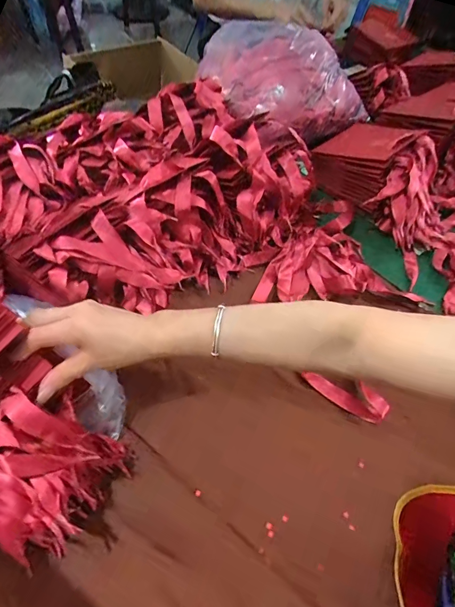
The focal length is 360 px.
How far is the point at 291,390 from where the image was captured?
1.436 feet

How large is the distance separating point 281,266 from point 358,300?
0.121m

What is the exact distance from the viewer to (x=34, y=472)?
303 millimetres

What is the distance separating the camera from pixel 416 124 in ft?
2.171

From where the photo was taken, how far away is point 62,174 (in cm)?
53.3

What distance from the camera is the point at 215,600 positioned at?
323 mm

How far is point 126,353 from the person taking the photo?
334mm

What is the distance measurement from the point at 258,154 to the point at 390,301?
0.931 ft

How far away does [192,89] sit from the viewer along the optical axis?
59.2 cm

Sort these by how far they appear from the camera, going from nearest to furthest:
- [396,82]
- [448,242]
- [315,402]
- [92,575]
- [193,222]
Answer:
[92,575] < [315,402] < [193,222] < [448,242] < [396,82]

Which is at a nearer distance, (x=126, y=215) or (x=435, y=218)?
(x=126, y=215)

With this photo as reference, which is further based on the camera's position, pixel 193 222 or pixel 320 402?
pixel 193 222

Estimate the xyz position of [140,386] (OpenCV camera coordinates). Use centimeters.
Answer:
(-10.6, 10.2, 43.8)

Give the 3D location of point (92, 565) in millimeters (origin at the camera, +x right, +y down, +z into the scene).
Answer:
(-124, 241, 328)

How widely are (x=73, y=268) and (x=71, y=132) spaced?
0.339 m

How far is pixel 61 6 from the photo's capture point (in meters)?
2.103

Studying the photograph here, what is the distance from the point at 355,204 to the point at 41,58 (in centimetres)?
248.9

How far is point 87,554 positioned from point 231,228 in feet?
1.415

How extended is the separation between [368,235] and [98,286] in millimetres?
449

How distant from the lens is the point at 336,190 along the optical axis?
2.088ft

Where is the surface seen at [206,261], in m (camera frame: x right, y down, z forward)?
(-0.031, -0.062, 0.525)

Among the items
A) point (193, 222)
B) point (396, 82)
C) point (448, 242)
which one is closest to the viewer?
point (193, 222)

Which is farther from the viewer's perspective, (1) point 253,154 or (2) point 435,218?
(2) point 435,218
